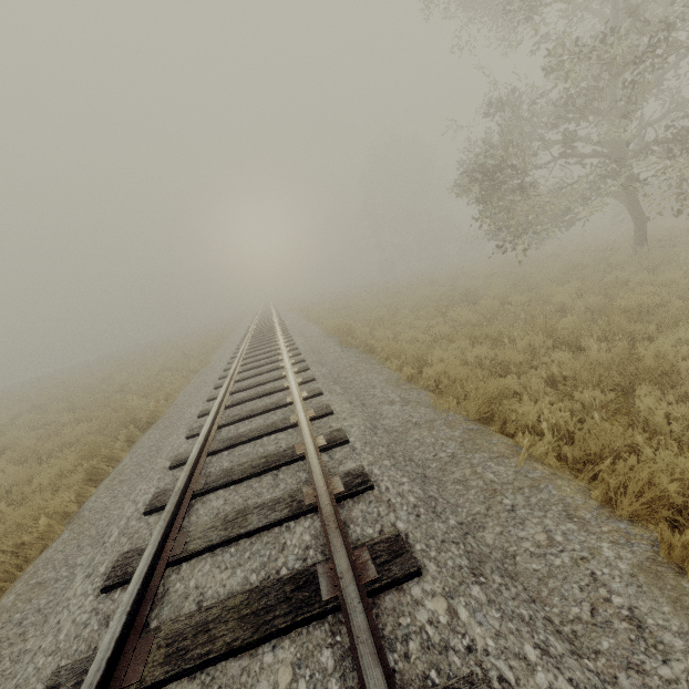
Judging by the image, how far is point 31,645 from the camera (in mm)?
2897

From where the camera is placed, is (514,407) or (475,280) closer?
(514,407)

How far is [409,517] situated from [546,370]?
4.25 metres

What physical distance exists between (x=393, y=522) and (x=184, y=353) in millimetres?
19722

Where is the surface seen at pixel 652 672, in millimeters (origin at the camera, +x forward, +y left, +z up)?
(1718, -1491, -1587)

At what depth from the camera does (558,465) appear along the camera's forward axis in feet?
12.7

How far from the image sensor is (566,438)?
170 inches

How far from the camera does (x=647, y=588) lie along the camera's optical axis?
82.7 inches

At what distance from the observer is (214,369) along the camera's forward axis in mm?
13210

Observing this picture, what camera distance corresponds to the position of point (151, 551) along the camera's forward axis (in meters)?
3.04

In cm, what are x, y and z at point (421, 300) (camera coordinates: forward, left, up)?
(1604, -349, 198)

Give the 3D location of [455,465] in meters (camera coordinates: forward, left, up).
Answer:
(3.70, -1.16, -1.26)

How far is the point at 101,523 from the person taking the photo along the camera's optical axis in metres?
4.50

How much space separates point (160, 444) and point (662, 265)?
1438 centimetres

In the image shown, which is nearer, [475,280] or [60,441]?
[60,441]

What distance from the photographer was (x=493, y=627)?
197 cm

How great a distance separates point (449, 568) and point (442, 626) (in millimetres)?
398

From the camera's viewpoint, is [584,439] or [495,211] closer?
[584,439]

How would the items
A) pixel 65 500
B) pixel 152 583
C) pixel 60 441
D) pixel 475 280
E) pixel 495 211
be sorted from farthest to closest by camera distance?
pixel 475 280 > pixel 495 211 > pixel 60 441 > pixel 65 500 > pixel 152 583

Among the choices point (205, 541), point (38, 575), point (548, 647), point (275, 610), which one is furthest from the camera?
point (38, 575)

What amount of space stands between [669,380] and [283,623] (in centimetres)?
567

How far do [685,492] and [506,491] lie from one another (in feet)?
4.16
